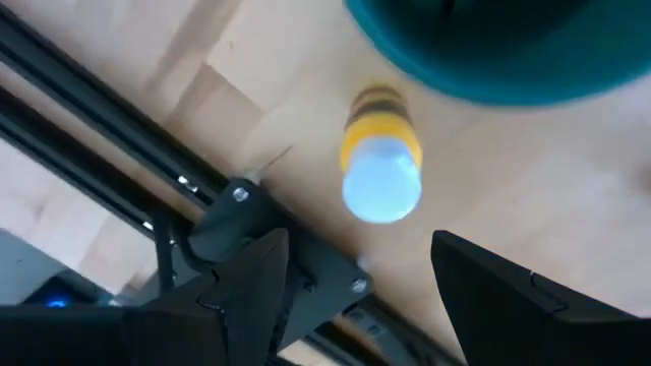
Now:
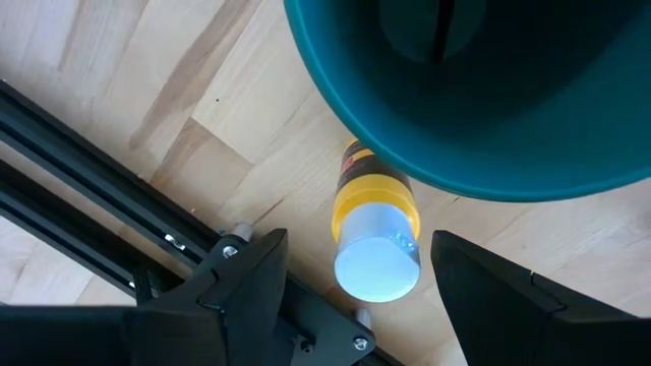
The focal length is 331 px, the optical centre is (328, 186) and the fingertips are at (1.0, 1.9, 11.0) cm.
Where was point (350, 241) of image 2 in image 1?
[356, 165]
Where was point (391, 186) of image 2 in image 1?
[396, 122]
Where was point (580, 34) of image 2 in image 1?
out of view
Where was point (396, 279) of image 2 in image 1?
[399, 197]
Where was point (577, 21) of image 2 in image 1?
out of view
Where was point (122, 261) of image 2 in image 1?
[137, 202]
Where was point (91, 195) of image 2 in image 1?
[107, 135]
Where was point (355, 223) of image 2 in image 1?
[361, 152]
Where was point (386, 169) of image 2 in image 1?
[392, 107]
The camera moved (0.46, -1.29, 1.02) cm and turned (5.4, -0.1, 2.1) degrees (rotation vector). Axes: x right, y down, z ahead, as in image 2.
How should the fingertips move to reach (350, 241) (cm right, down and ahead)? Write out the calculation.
In image 1: (356, 165)
Lens distortion: small
Without the rotation = (356, 165) rotated by (-5.4, 0.1, -2.1) degrees = (356, 195)
Parallax in y = 195 − 241 = -46 px
Pixels from centre = 195 − 186 = 9 px
Depth = (focal length × move down − pixels from centre × move ahead) / parallax = (331 × (-1.29) − 9 × 1.02) / (-46) = (-426.99 − 9.18) / (-46) = -436.17 / (-46) = 9.5 cm
Right of the camera = (x − centre x) × depth / focal length = (350 − 328) × 9.5 / 331 = 0.6 cm
Down from the camera = (y − centre y) × depth / focal length = (241 − 186) × 9.5 / 331 = 1.6 cm
From the fingertips = (right, down, depth) − fingertips = (0.6, 1.6, 9.5) − (1.0, 1.9, 11.0) = (-0.4, -0.3, -1.5) cm
Between the fingers? yes
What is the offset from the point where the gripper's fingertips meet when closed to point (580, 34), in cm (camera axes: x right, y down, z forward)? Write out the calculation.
In image 1: out of view, so can't triangulate
Depth by eye ≈ 9.1 cm
Right of the camera ≈ 7.1 cm
Down from the camera ≈ -4.3 cm
From the fingertips = (right, down, depth) − fingertips = (7.1, -4.3, 9.1) − (1.0, 1.9, 11.0) = (6.1, -6.2, -1.9) cm
Between the fingers? no
